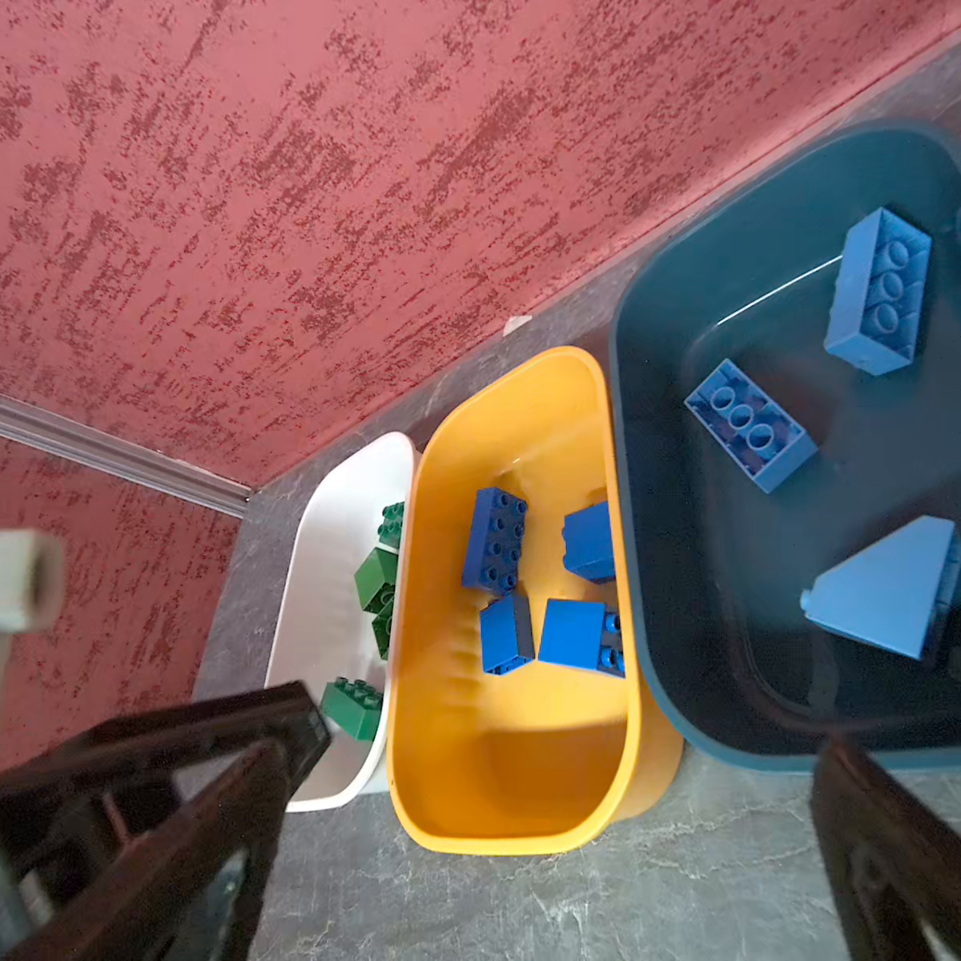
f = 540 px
(1) Is moving the gripper left a move toward the white container at (323, 635)? Yes or no?
Solution: yes
(2) is the white container at (323, 635) farther from the camera than the yellow container at (532, 755) or closer? one word please
Solution: farther
(3) I need the white container at (323, 635) at the yellow container at (532, 755). Do I move it left or right in the picture?
Solution: right
